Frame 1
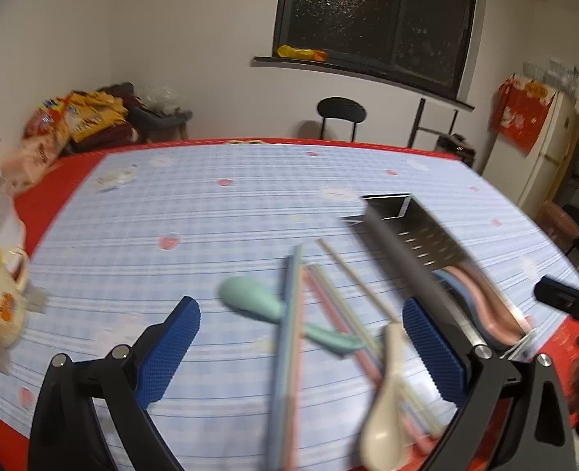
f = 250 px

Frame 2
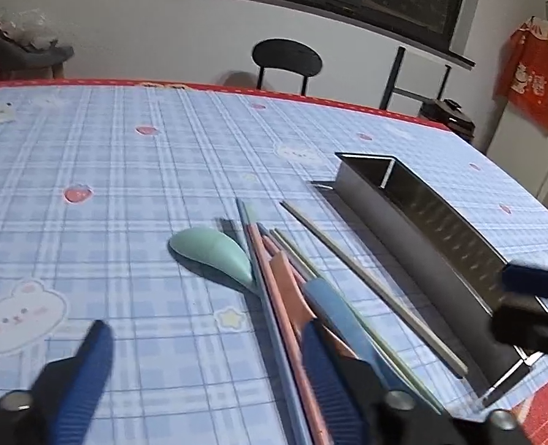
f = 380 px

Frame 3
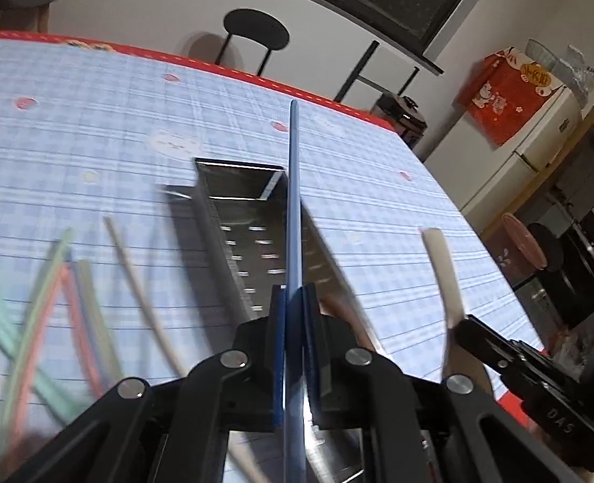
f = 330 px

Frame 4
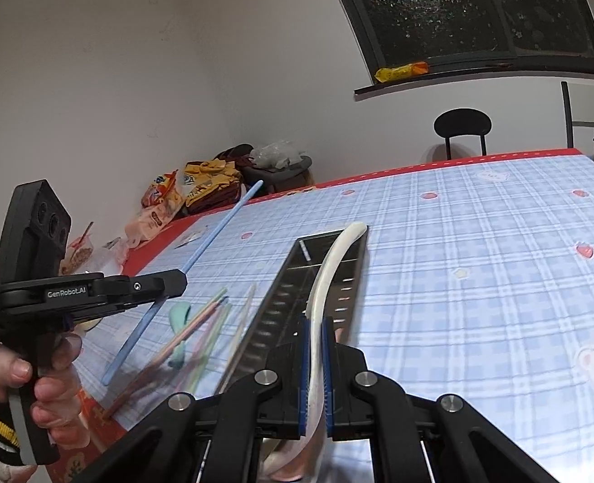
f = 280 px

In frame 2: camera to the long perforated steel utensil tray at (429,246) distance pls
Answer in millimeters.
Its depth is about 298 mm.
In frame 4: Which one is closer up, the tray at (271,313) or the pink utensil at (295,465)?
The pink utensil is the nearer one.
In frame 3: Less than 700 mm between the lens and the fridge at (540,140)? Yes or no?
no
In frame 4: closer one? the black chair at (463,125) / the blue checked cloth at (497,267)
the blue checked cloth
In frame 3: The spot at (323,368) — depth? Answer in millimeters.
Estimated at 79 mm.
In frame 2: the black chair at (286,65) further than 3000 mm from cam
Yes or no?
no
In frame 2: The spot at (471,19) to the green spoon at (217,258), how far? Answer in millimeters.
It comes to 2036 mm.
